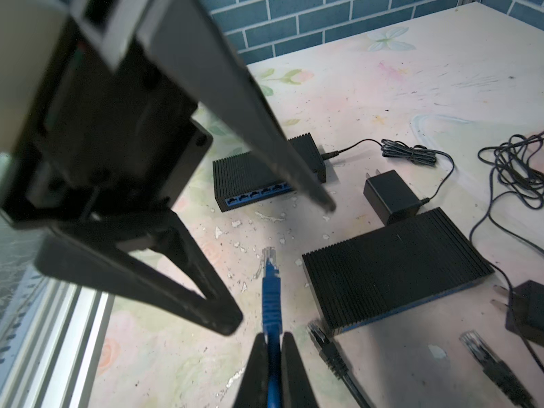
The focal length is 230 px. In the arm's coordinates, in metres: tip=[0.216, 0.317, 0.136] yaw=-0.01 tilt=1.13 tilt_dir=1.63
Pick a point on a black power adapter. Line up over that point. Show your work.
Black power adapter: pixel (395, 204)
Where the gripper would land: (291, 373)
Offset right in the picture ≈ 0.118 m
Offset up in the picture ≈ 0.131 m
Picture right, in the arm's axes = (cos(yaw), sin(yaw)) = (cos(-0.01), sin(-0.01)) = (1.000, -0.010)
Picture up, in the arm's axes = (-sin(yaw), cos(yaw)) = (0.010, 1.000)
Move = offset right · picture right + offset up · picture up = 0.118 · (1.000, -0.010) + 0.131 · (0.010, 1.000) = (0.119, 0.130) m
New position = tip + move = (0.216, 0.317) + (0.119, 0.130) = (0.335, 0.447) m
Distance to move = √(0.119² + 0.130²) = 0.176 m
Lined up before the move (within 0.02 m)? 0.176 ≥ 0.02, so no
